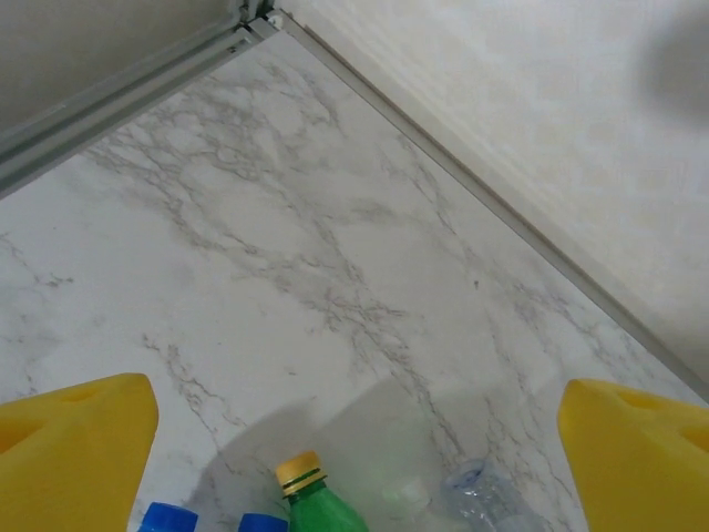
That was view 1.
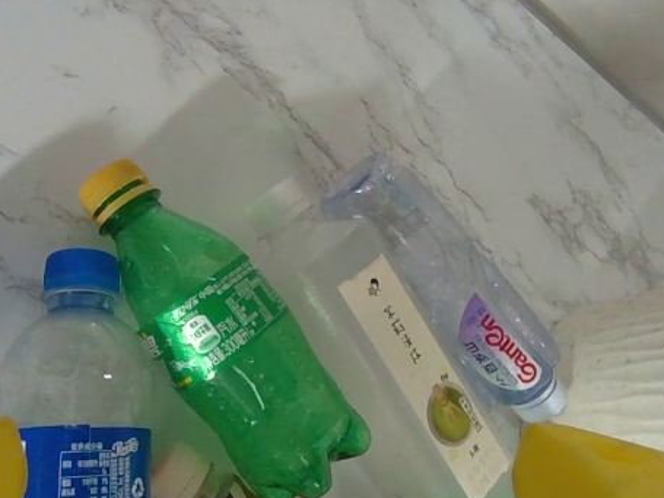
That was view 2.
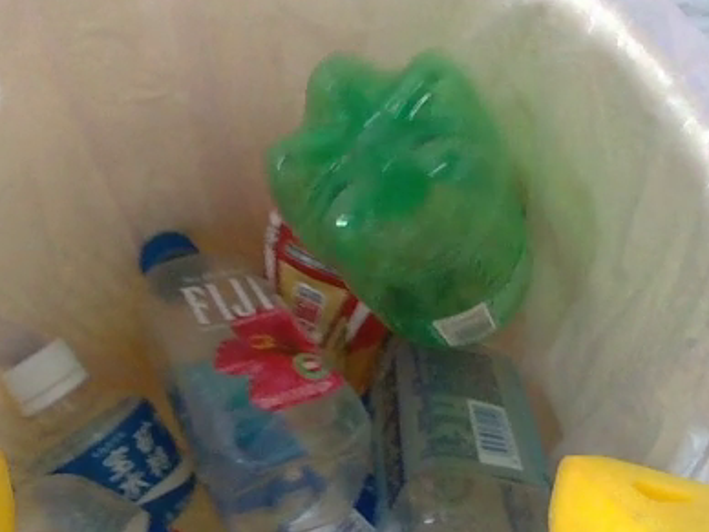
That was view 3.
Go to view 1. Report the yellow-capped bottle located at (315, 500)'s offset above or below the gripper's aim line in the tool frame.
down by 19.5 centimeters

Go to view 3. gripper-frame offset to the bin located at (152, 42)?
left by 4.8 centimeters, up by 1.9 centimeters and forward by 19.4 centimeters

